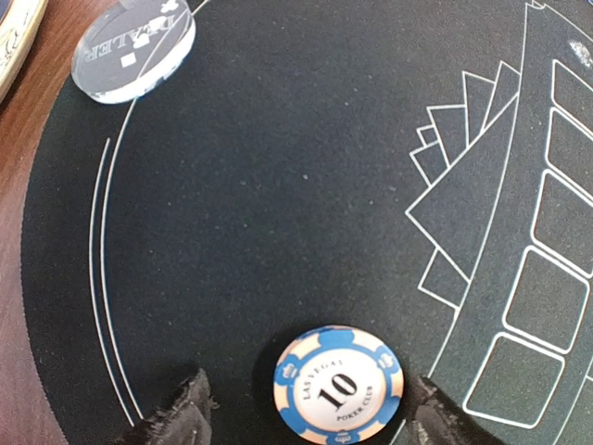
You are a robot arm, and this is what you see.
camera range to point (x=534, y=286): 9.9 cm
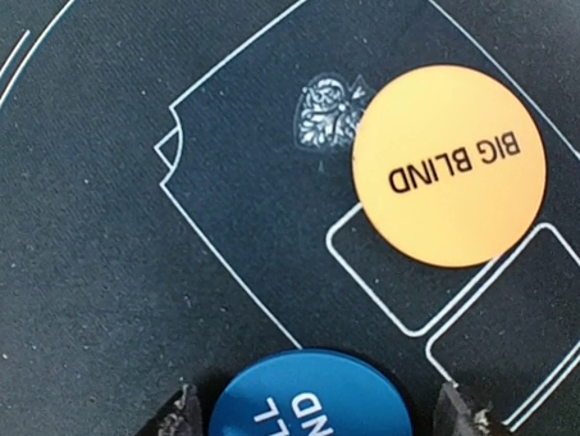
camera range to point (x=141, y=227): 10.4 cm
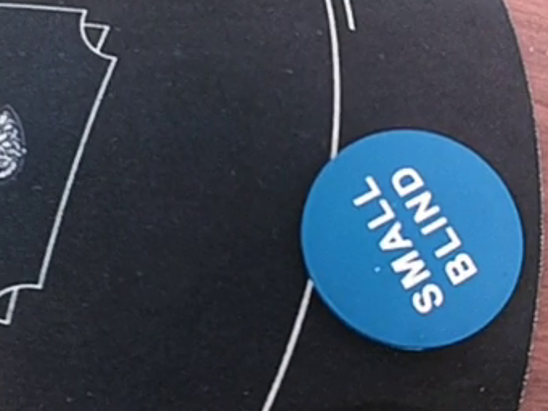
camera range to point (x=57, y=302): 11.0 cm
